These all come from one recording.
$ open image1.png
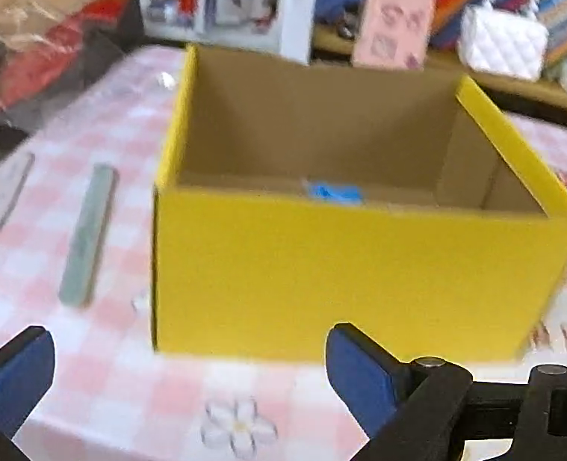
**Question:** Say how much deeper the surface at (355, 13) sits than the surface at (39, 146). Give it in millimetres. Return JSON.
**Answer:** {"answer_mm": 266}

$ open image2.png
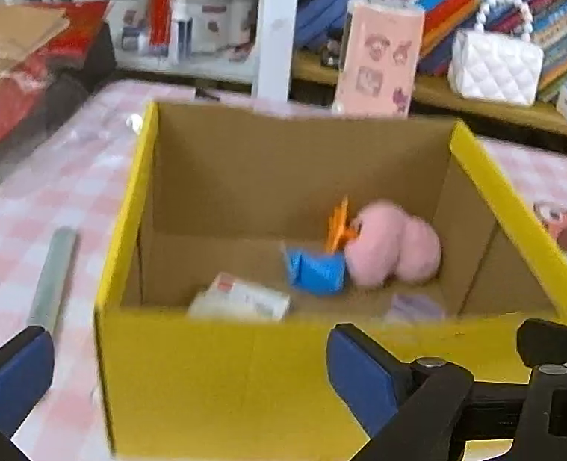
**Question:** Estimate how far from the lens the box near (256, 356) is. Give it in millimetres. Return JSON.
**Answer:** {"answer_mm": 229}

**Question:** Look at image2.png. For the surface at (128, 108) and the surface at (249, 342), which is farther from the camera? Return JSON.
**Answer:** {"answer": "surface at (128, 108)"}

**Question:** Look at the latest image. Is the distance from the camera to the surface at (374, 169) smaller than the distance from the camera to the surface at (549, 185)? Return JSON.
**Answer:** {"answer": true}

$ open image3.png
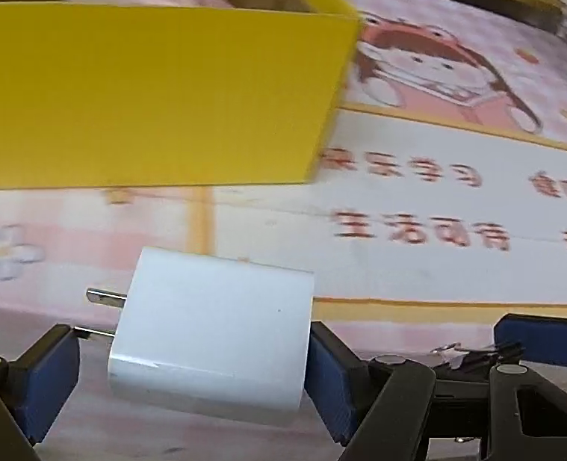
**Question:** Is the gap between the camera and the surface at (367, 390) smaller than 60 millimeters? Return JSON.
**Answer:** {"answer": false}

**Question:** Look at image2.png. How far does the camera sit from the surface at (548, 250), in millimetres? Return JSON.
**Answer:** {"answer_mm": 288}

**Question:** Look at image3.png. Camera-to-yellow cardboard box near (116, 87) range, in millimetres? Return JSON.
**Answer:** {"answer_mm": 261}

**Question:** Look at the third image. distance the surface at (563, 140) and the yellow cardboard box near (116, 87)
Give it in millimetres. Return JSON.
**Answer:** {"answer_mm": 450}

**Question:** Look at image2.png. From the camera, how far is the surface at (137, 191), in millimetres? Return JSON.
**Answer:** {"answer_mm": 292}

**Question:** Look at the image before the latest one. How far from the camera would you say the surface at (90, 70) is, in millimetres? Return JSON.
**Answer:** {"answer_mm": 632}

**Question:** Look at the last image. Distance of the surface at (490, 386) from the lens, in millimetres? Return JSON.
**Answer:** {"answer_mm": 93}

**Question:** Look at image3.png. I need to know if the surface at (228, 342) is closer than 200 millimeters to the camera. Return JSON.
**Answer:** {"answer": true}

